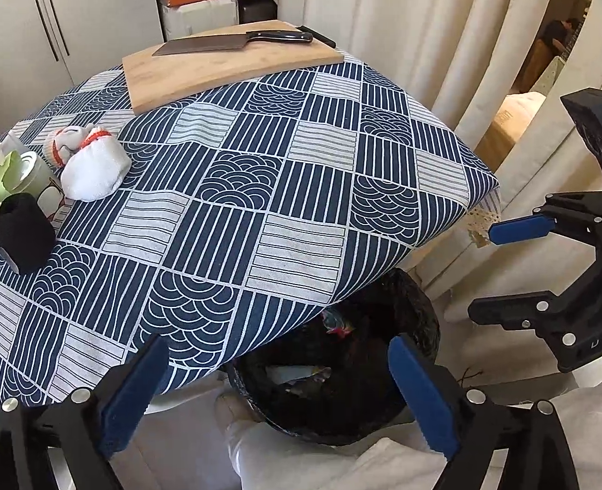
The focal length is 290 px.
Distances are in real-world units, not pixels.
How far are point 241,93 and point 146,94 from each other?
0.462 feet

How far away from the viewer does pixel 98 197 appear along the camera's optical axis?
243mm

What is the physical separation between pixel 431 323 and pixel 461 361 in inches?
33.49

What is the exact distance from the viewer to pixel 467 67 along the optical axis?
19.11 inches

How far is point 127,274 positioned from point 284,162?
192mm

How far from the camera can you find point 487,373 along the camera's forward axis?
82.7cm

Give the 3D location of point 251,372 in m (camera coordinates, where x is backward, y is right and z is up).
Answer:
(-0.309, -0.057, -0.149)

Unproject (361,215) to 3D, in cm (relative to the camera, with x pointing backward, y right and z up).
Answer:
(-26.8, 5.8, 2.8)

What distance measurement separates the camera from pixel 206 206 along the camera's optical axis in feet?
0.847

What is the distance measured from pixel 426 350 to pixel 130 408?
0.325 metres

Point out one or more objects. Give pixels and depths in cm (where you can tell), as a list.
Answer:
- white sock (94, 170): 23.0 cm
- black sock (22, 231)
- table (278, 187): 27.6 cm
- black-lined trash bin (338, 359): 38.6 cm
- green cup (20, 175)

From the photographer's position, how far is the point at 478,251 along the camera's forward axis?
74.2cm

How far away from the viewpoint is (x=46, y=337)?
0.174 m

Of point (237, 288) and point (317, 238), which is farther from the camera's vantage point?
point (317, 238)

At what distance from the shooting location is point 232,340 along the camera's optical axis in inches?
7.97

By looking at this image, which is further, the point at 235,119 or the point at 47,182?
the point at 235,119

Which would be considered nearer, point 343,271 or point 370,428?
point 343,271

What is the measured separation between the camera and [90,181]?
0.755 ft
